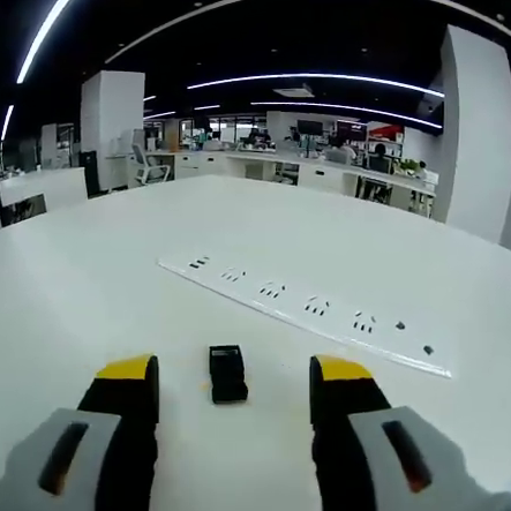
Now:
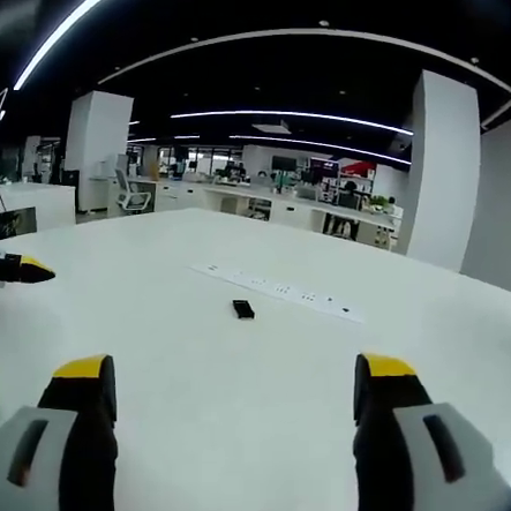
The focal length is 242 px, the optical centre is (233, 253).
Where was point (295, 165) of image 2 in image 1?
[322, 129]
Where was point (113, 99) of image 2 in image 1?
[124, 77]
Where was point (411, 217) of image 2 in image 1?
[448, 181]
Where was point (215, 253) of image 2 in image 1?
[210, 233]
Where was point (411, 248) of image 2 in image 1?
[450, 213]
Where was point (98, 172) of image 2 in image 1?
[115, 150]
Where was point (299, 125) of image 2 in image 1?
[322, 87]
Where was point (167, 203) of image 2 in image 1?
[188, 174]
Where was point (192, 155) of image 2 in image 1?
[214, 125]
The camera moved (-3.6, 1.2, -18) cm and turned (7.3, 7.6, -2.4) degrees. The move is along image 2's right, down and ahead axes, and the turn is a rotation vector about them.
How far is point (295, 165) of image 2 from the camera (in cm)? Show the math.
In image 1: (322, 129)
Lens distortion: too large to triangulate
Estimated depth ~ 451.4 cm
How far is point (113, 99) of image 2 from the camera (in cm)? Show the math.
In image 1: (124, 77)
Lens distortion: too large to triangulate
Estimated depth ~ 372.8 cm
